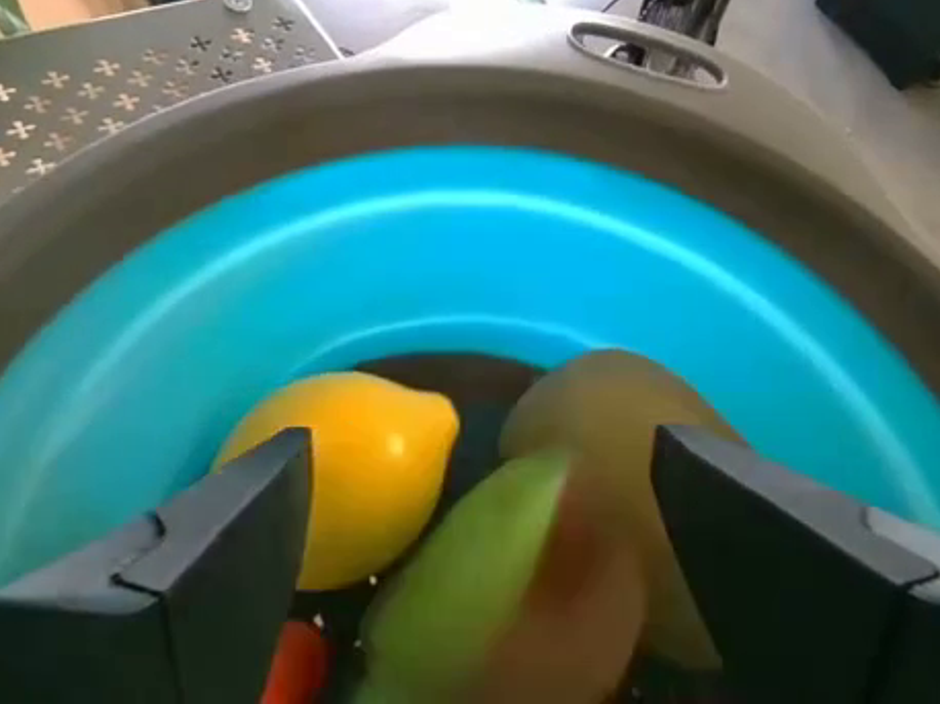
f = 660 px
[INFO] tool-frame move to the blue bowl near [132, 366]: 6 cm to the left / 1 cm up / 1 cm forward
